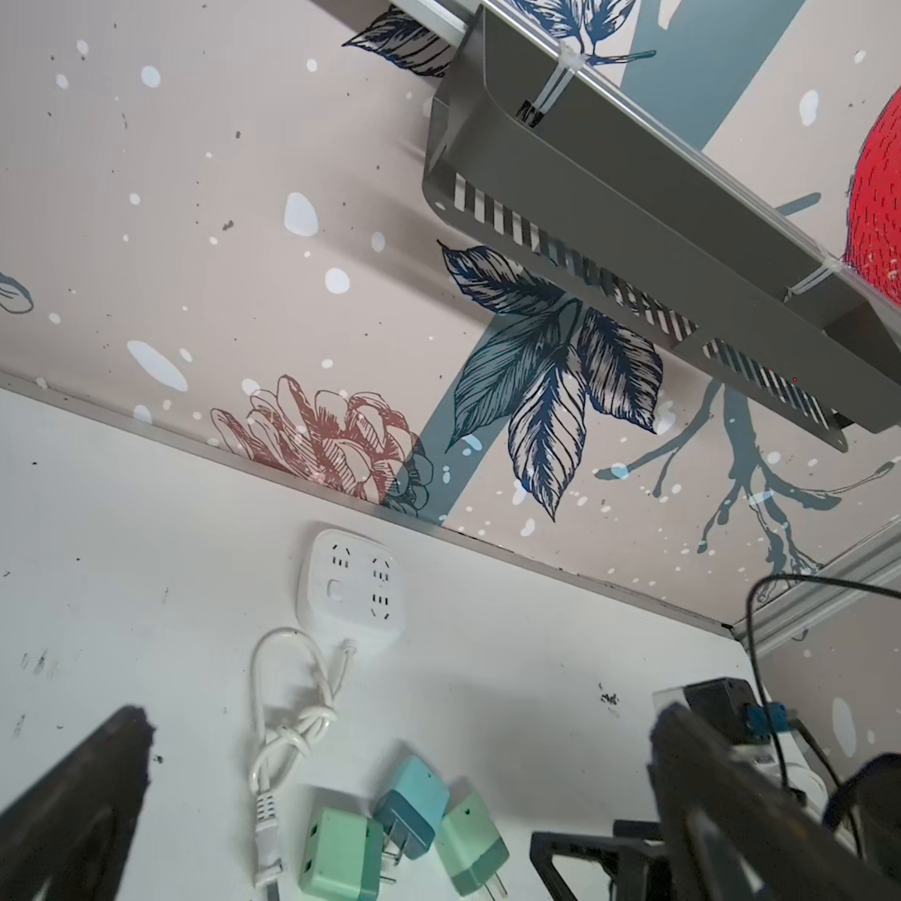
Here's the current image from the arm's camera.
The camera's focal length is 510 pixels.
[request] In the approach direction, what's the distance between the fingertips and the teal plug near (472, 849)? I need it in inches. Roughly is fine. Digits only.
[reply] 5
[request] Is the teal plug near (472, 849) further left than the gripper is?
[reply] no
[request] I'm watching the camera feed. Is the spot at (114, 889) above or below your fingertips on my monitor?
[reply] below
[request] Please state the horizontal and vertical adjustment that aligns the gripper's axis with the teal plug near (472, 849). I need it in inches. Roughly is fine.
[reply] right 2, down 13
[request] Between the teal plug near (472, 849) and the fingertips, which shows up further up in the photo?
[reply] the fingertips
